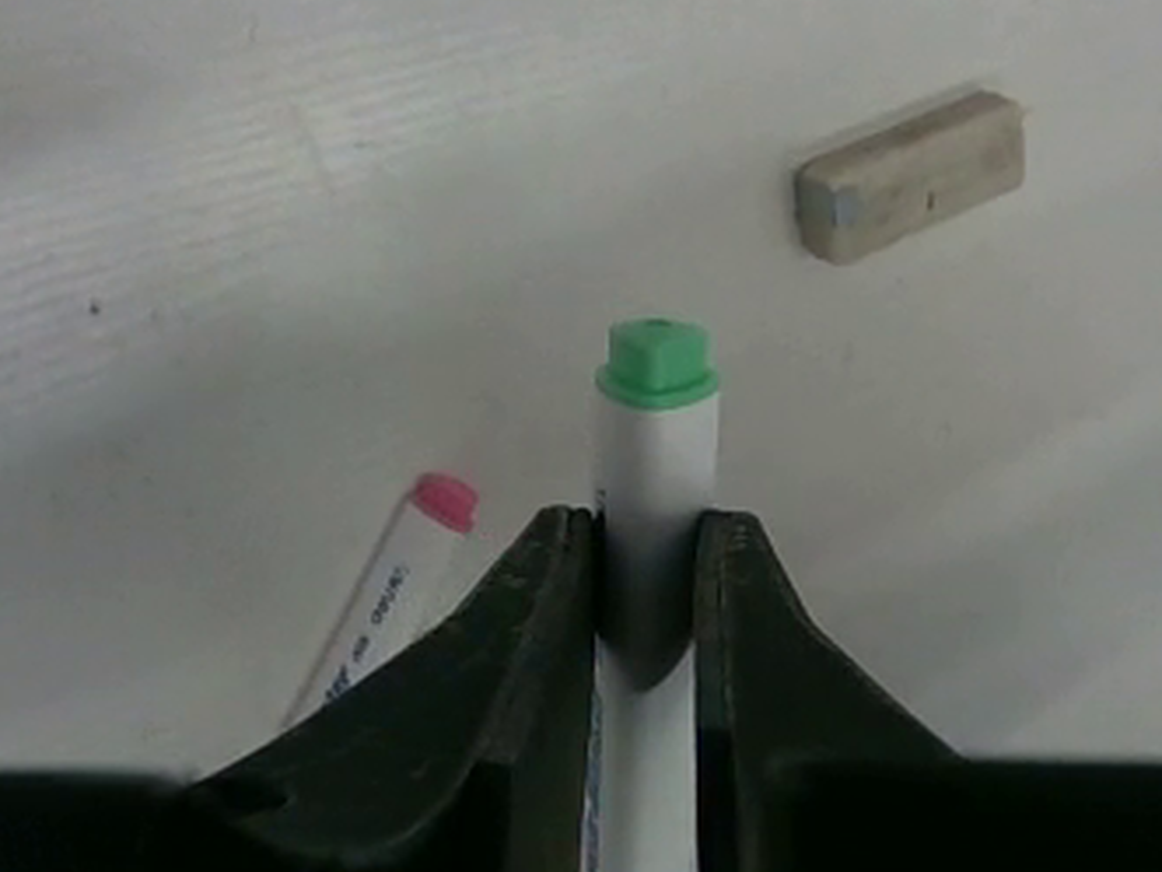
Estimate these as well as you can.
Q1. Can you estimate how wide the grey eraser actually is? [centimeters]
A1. 2.1 centimetres

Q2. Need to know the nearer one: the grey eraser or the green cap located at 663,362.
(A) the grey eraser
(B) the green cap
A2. (B) the green cap

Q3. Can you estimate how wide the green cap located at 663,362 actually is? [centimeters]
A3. 1.0 centimetres

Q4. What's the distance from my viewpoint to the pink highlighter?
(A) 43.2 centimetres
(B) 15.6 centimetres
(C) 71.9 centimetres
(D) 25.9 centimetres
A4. (D) 25.9 centimetres

